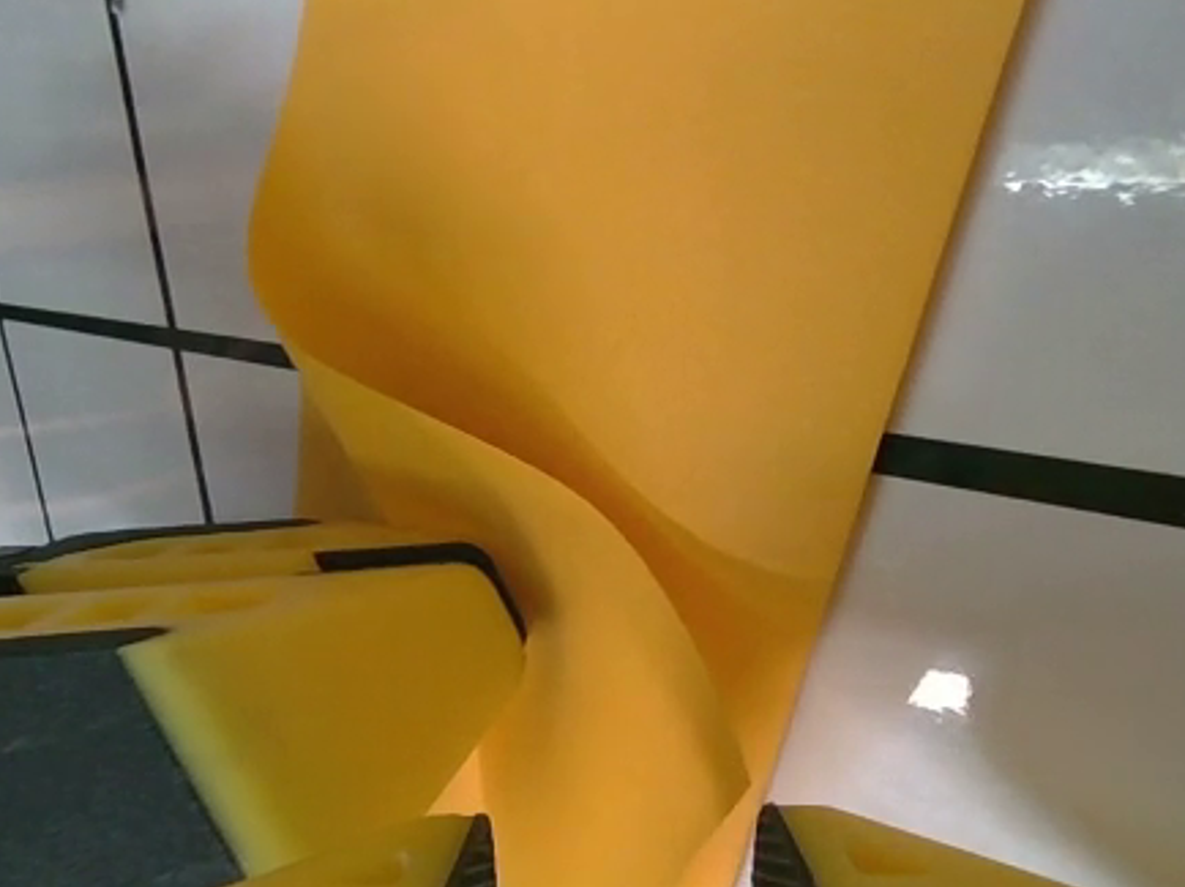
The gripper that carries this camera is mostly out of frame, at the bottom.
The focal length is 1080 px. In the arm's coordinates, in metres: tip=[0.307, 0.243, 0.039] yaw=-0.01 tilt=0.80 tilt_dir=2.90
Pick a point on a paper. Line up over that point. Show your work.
Paper: pixel (659, 156)
Going straight down, the gripper lands at: (814, 740)
Gap right in the image ≈ -0.019 m
Gap up in the image ≈ 0.058 m
Image right, in the arm's axes = (cos(yaw), sin(yaw)) = (cos(-0.01), sin(-0.01)) = (1.000, -0.010)
Image up, in the arm's axes = (-sin(yaw), cos(yaw)) = (0.010, 1.000)
Move = gap right × image right + gap up × image up = -0.019 × (1.000, -0.010) + 0.058 × (0.010, 1.000) = (-0.018, 0.058) m
Goal = tip + move = (0.307, 0.243) + (-0.018, 0.058) = (0.289, 0.301) m
Distance to move = √((-0.018)² + 0.058²) = 0.061 m
Already lined up (within 0.02 m)? 0.061 ≥ 0.02, so no
